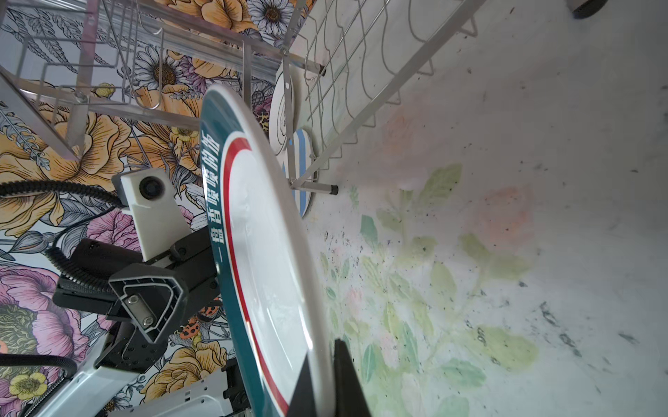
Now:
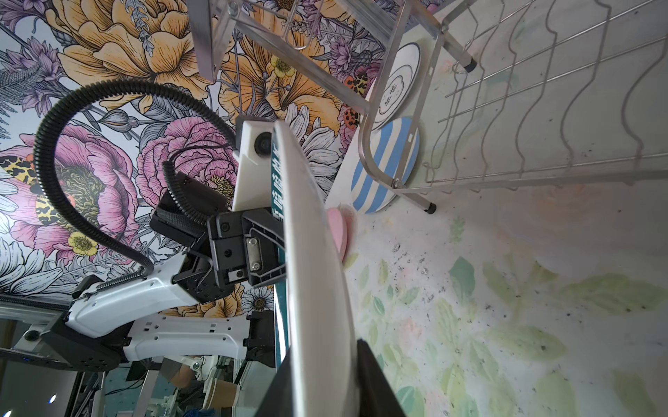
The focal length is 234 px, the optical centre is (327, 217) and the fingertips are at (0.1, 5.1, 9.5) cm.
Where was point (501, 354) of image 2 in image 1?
[407, 272]
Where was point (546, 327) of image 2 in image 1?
[420, 232]
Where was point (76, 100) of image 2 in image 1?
out of view
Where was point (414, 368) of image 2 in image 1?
[366, 326]
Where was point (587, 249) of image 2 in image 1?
[419, 162]
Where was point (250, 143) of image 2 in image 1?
[135, 192]
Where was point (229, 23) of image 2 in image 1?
[78, 108]
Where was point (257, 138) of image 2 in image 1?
[140, 185]
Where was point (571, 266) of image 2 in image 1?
[417, 179]
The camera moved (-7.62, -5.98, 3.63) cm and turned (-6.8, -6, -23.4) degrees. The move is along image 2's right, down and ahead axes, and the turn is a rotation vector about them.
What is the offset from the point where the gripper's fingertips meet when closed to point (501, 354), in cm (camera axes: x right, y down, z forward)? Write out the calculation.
Match in image 1: (407, 272)
Lens distortion: small
With the camera's turn undone = (407, 272) rotated by (6.8, 6, 23.4) degrees = (408, 278)
Shift in x = 408 − 501 = -93 px
Pixels from centre = 408 − 327 = 81 px
Depth = (focal length × move right − pixels from centre × move ahead) ÷ shift = (234 × (-7.62) − 81 × 3.63) ÷ (-93) = (-1783.08 − 294.03) ÷ (-93) = -2077.11 ÷ (-93) = 22.3 cm
Right of the camera ≈ 16.7 cm
Down from the camera ≈ 12.2 cm
Offset = (right, down, depth) − fingertips = (16.7, 12.2, 22.3) − (0.1, 5.1, 9.5) = (16.6, 7.1, 12.8) cm
Between the fingers? no
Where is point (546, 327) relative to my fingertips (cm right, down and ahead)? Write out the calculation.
Match in image 1: (420, 232)
Lens distortion: small
With the camera's turn undone = (420, 232) rotated by (6.8, 6, 23.4) degrees = (439, 247)
Shift in x = 439 − 546 = -107 px
Pixels from centre = 439 − 327 = 112 px
Depth = (focal length × move right − pixels from centre × move ahead) ÷ shift = (234 × (-7.62) − 112 × 3.63) ÷ (-107) = (-1783.08 − 406.56) ÷ (-107) = -2189.64 ÷ (-107) = 20.5 cm
Right of the camera ≈ 19.2 cm
Down from the camera ≈ 8.9 cm
Offset = (right, down, depth) − fingertips = (19.2, 8.9, 20.5) − (0.1, 5.1, 9.5) = (19.1, 3.8, 11.0) cm
Between the fingers? no
